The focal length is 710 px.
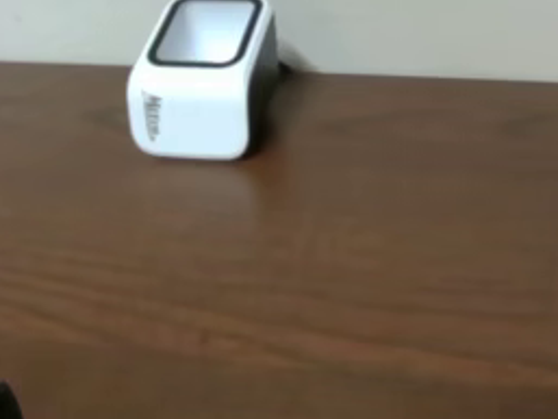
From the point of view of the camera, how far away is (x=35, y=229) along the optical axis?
457mm

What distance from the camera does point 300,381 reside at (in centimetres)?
32.6

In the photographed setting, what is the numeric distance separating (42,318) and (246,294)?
10.6cm

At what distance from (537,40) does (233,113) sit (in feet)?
0.867

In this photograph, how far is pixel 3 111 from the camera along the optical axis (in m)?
0.615

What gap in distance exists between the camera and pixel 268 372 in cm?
33.3

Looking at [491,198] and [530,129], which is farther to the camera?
[530,129]

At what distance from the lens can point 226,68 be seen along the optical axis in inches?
19.03

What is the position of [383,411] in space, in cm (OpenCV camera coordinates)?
(4.6, 8.7, 30.6)

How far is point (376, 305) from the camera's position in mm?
363

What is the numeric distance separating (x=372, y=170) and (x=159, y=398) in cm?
21.9

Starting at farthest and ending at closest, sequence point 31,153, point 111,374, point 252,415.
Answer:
1. point 31,153
2. point 111,374
3. point 252,415

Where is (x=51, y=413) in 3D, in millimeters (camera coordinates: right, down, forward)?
(-99, 89, 328)

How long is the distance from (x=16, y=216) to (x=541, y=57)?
16.38 inches

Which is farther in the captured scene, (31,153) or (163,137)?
(31,153)

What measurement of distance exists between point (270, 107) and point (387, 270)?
0.760 feet

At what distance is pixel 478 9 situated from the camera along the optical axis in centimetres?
55.6

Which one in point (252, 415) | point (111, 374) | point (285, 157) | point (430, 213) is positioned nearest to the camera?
point (252, 415)

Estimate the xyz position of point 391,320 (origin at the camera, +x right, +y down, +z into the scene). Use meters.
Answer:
(0.057, 0.055, 0.352)

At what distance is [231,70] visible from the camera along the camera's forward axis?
0.481 m

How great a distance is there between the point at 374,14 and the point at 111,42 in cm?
25.2

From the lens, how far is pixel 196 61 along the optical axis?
49.5cm

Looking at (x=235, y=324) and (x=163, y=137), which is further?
(x=163, y=137)
